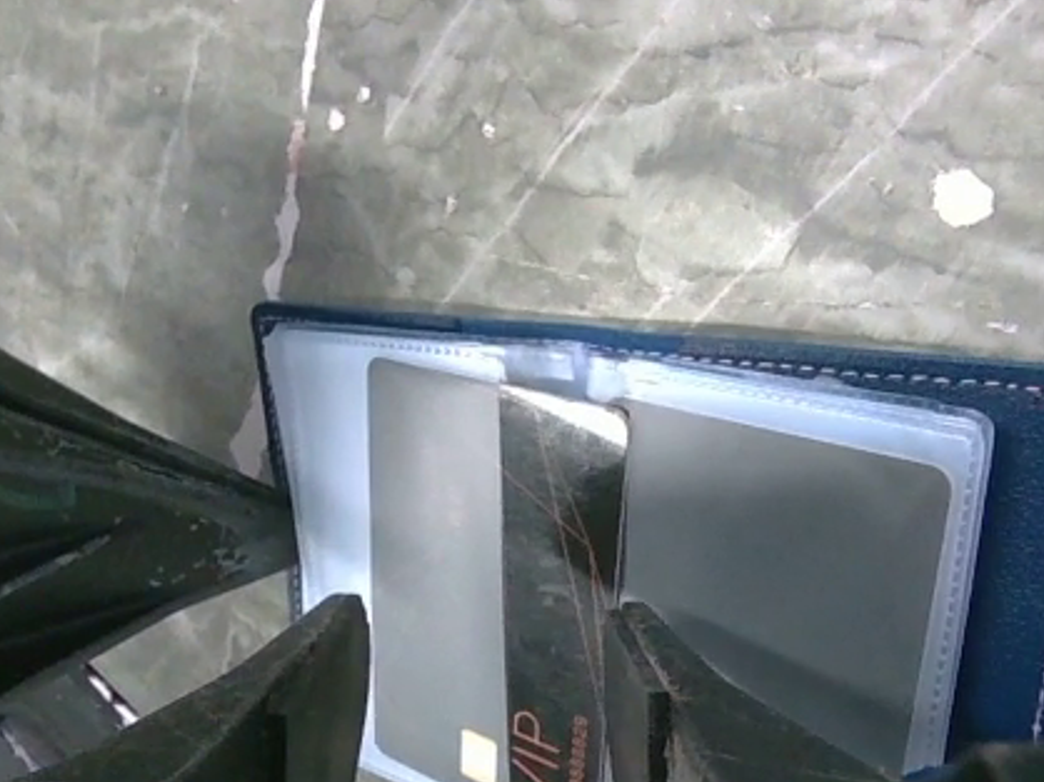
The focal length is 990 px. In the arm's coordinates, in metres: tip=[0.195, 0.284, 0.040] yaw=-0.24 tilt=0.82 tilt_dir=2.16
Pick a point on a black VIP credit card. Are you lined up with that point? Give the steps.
Black VIP credit card: pixel (563, 448)
Where the gripper would land if lowered straight down: (585, 561)
Offset right in the picture ≈ -0.005 m
Offset up in the picture ≈ 0.018 m
Picture right, in the arm's axes = (cos(yaw), sin(yaw)) = (cos(-0.24), sin(-0.24)) = (0.971, -0.238)
Picture up, in the arm's axes = (-sin(yaw), cos(yaw)) = (0.238, 0.971)
Move = offset right · picture right + offset up · picture up = -0.005 · (0.971, -0.238) + 0.018 · (0.238, 0.971) = (-0.001, 0.019) m
Goal = tip + move = (0.195, 0.284) + (-0.001, 0.019) = (0.194, 0.303) m
Length of the move = √((-0.001)² + 0.019²) = 0.019 m
Lined up (within 0.02 m)? 0.019 < 0.02, so yes
